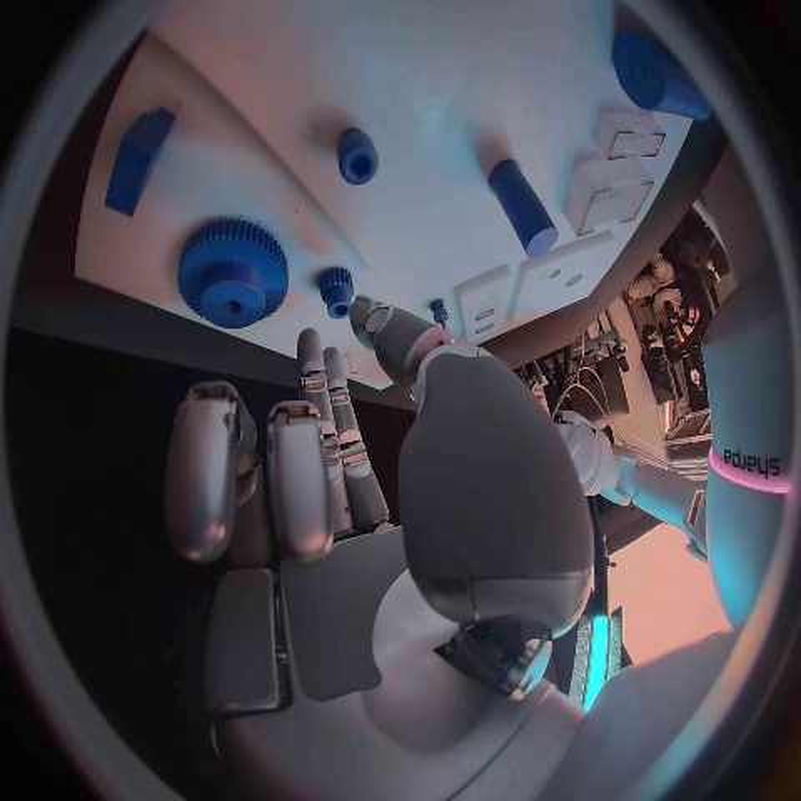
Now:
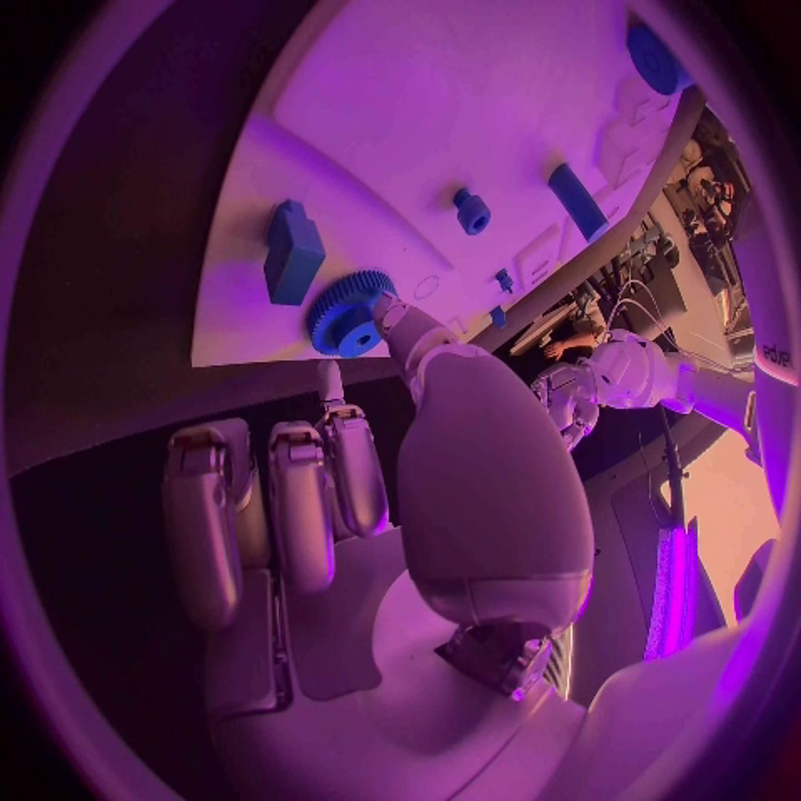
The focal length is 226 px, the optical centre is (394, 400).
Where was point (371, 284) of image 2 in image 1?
[251, 240]
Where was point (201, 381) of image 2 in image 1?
[86, 299]
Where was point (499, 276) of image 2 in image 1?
[434, 305]
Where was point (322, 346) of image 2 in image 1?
[188, 296]
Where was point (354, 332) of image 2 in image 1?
[217, 289]
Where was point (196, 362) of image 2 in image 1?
[78, 272]
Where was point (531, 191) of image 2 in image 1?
[470, 191]
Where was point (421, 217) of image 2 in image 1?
[303, 161]
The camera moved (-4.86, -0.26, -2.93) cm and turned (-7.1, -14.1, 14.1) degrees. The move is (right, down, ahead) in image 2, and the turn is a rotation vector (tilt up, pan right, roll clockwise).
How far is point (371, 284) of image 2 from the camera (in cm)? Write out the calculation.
In image 1: (251, 240)
Lens distortion: too large to triangulate
Depth ≈ 11.9 cm
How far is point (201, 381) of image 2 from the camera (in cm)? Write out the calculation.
In image 1: (86, 299)
Lens distortion: too large to triangulate
Depth ≈ 12.6 cm
